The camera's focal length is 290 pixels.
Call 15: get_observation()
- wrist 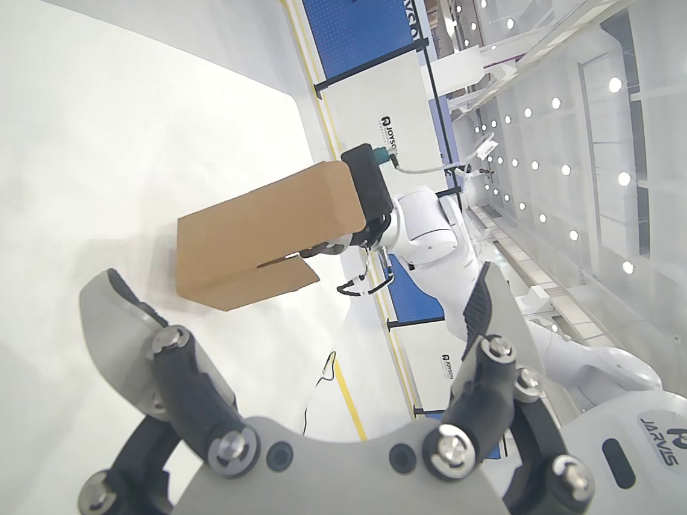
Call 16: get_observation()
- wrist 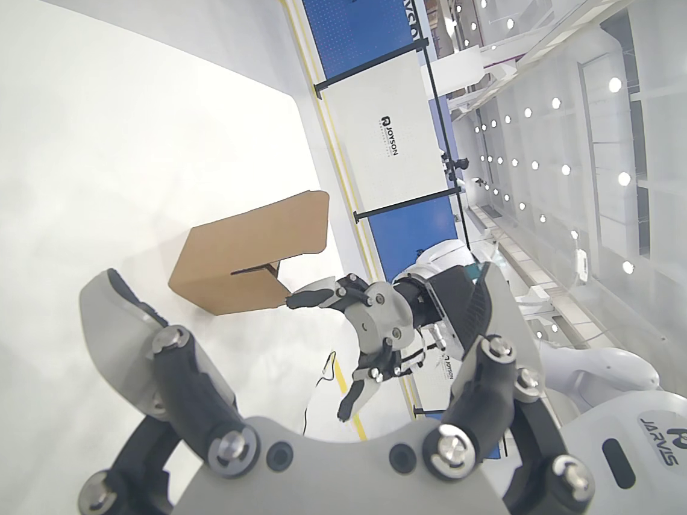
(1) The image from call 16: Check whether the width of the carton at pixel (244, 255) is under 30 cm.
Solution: yes
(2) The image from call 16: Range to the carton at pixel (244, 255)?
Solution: 27.3 cm
